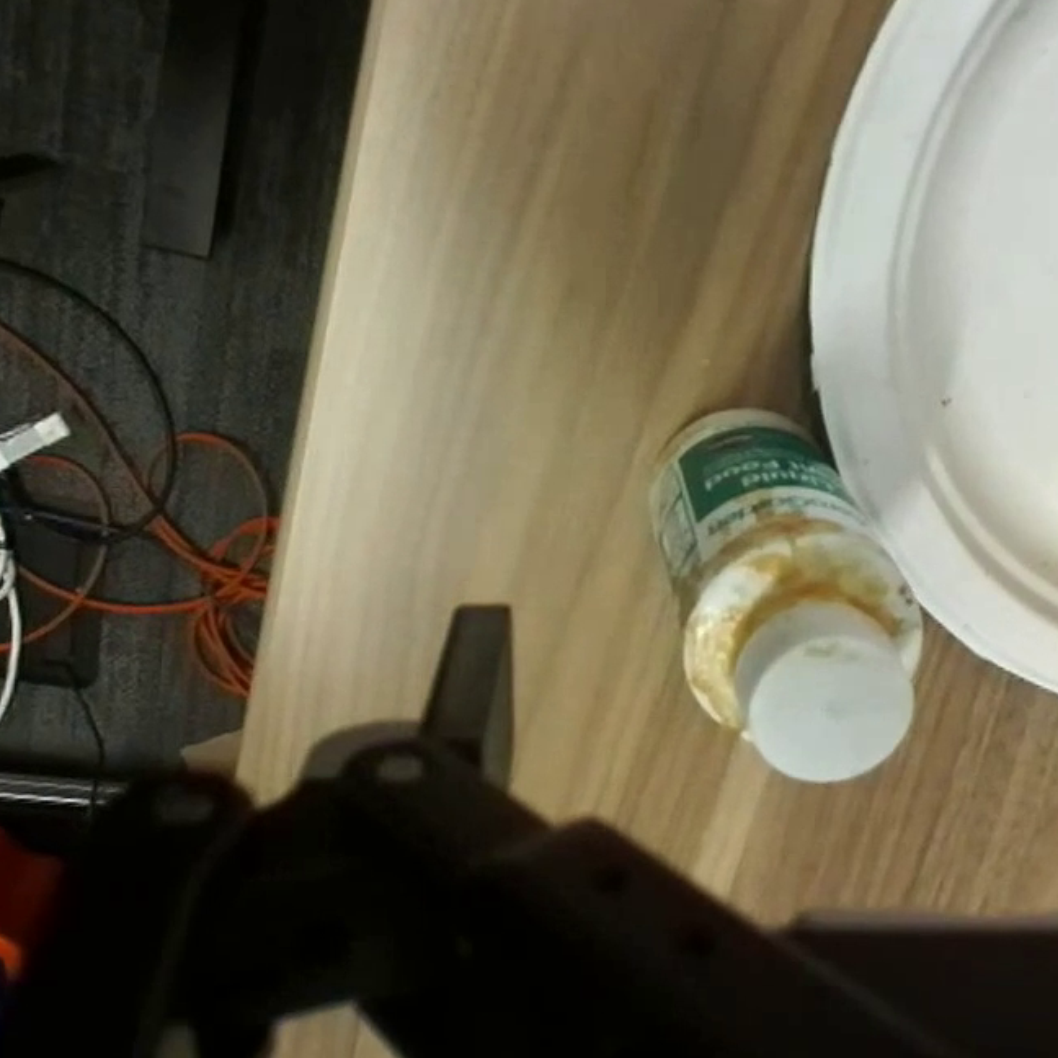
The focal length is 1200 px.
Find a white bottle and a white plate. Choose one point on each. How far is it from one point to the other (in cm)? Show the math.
White bottle: at (805, 629), depth ≈ 18.7 cm
White plate: at (1022, 291), depth ≈ 26.1 cm
Difference in the image plane ≈ 8.8 cm
Depth difference = 26.1 - 18.7 = 7.4 cm
Total distance = sqrt(difference in the image plane^2 + depth difference^2) = sqrt(8.8^2 + 7.4^2) = 11.5 cm
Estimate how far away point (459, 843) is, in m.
0.10
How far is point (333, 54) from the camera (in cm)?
123.2
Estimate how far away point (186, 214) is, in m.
1.24
